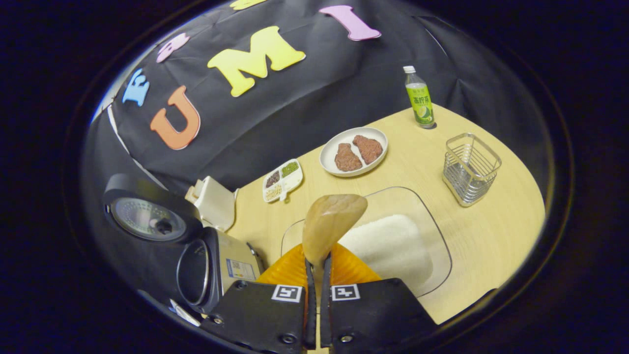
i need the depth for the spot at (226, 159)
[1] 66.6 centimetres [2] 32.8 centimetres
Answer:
1
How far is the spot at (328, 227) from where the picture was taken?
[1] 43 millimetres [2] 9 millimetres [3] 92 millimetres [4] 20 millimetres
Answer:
3
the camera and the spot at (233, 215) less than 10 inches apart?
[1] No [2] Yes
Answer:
1
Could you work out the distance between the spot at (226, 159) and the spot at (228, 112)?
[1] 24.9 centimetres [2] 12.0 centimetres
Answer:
1
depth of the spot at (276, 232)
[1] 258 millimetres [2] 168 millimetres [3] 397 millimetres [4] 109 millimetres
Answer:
3
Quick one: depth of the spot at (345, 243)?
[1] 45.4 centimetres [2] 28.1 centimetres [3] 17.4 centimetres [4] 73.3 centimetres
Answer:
2
